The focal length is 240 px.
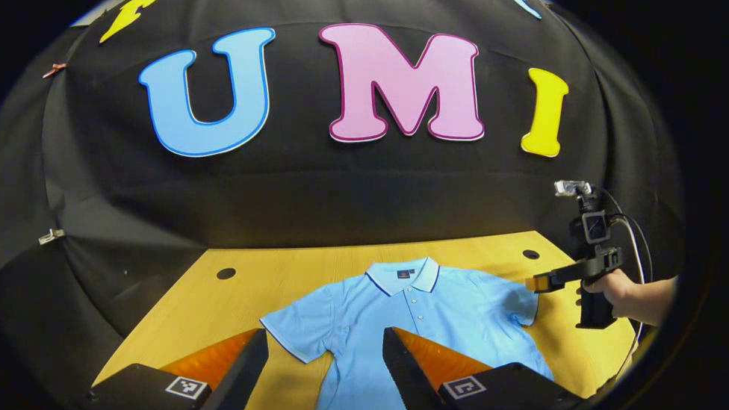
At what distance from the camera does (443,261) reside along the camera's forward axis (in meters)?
0.55

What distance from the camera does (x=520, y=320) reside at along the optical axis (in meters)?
0.33

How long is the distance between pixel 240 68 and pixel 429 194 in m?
0.52

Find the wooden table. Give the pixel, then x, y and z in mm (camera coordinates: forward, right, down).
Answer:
(200, 302), at (387, -345, 233)

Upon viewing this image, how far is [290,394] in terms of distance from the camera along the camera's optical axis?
217mm

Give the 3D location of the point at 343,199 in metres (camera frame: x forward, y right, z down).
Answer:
(0.547, -0.046, -0.014)

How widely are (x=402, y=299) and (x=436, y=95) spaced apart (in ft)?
1.55

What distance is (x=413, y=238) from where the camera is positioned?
63.2 cm

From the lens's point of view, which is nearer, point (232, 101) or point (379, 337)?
point (379, 337)

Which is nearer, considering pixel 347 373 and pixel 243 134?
pixel 347 373

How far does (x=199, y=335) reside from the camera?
29.8 cm

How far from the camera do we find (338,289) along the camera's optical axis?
18.20 inches

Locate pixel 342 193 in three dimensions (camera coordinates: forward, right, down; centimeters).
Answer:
(53.7, -4.9, -2.9)

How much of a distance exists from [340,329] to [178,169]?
521 millimetres

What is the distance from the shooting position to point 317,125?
44.9 cm

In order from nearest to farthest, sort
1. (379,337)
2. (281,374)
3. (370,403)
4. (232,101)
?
1. (370,403)
2. (281,374)
3. (379,337)
4. (232,101)

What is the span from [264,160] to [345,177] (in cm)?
17.6

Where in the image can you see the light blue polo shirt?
(402, 325)

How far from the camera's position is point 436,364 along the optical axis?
3.67 inches
